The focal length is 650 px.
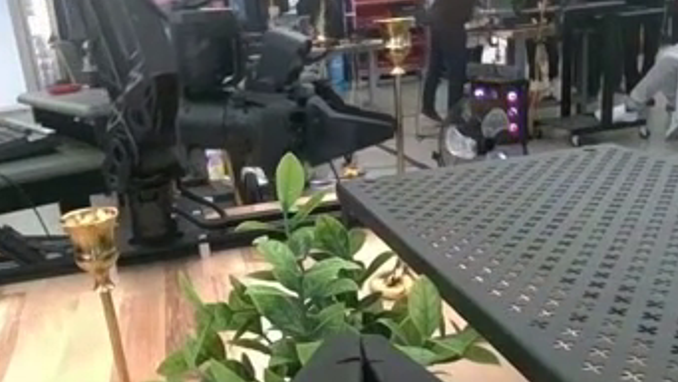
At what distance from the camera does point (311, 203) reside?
304 mm

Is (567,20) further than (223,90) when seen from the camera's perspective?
Yes

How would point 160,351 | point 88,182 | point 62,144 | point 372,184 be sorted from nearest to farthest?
point 372,184 → point 160,351 → point 88,182 → point 62,144

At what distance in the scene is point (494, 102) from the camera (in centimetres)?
397.8

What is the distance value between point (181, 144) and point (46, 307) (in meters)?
0.207

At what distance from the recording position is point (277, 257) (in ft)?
0.871

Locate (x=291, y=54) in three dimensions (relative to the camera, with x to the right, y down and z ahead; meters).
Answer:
(-0.044, -0.119, 0.587)

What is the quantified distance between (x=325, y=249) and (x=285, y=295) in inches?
2.33

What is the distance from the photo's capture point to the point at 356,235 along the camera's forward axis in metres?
0.346

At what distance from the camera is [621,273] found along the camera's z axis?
270 mm

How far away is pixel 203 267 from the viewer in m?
0.680

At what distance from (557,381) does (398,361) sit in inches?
4.97

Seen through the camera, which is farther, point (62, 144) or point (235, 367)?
point (62, 144)

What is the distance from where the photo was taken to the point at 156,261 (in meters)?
0.708

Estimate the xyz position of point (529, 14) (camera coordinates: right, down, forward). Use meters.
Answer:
(1.202, -1.107, 4.324)

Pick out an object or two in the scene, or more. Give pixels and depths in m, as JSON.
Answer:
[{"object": "table", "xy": [38, 367], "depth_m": 0.493}]

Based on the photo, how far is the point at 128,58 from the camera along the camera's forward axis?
0.647m

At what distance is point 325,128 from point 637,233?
1.008 ft
